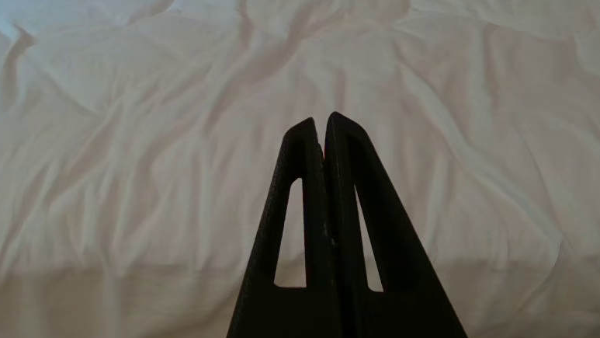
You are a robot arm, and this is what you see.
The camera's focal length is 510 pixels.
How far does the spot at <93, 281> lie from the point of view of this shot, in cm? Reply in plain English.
The distance between the lens and the spot at <93, 281> is 38.4cm.
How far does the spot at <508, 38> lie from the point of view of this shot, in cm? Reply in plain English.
The distance between the lens and the spot at <508, 38> is 54.4cm.
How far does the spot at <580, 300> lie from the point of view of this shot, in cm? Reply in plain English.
The distance between the lens and the spot at <580, 300> is 39.0cm.
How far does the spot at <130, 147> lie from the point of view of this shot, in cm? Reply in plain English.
The distance between the lens and the spot at <130, 147> is 42.3cm.
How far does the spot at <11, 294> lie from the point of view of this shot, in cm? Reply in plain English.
The distance between the lens and the spot at <11, 294> is 38.7cm.
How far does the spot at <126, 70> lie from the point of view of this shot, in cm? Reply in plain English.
The distance between the lens and the spot at <126, 70> is 50.1cm.
